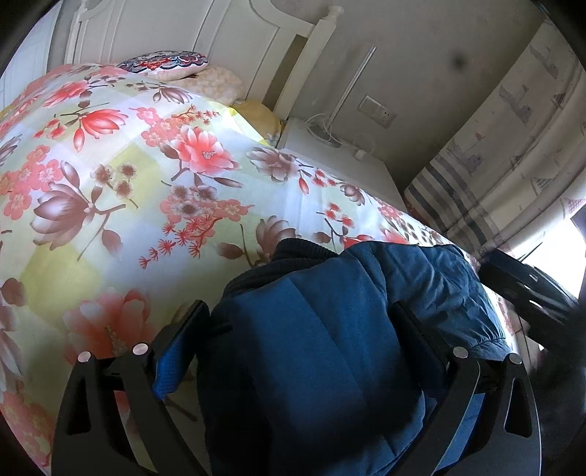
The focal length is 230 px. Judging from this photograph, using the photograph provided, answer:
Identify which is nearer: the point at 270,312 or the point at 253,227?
the point at 270,312

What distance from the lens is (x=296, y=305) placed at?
9.4 cm

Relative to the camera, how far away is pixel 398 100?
785mm

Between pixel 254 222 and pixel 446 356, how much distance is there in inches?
7.37

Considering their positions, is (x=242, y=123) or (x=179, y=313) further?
(x=242, y=123)

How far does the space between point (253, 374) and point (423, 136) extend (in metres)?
1.184

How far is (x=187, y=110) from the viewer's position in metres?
0.228

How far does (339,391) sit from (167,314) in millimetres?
117

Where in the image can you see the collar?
(293, 249)

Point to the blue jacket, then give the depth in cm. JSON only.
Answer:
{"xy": [329, 329], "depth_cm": 8.8}

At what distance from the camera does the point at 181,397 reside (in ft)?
0.322

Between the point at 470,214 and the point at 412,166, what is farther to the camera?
the point at 412,166

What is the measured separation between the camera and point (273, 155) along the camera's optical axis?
0.303m

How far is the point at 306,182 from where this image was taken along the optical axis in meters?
0.296

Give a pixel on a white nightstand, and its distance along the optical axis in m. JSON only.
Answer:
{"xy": [329, 157], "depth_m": 0.759}

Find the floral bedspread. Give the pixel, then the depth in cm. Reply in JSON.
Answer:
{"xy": [128, 164], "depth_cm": 14.9}

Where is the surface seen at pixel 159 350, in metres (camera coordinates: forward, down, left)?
(0.065, 0.040, 0.050)

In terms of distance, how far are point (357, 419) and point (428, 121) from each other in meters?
1.173

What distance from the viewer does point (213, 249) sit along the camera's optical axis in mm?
174

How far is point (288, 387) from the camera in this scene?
0.224ft

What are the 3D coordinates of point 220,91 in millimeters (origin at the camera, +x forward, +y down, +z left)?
(614, -510, 253)
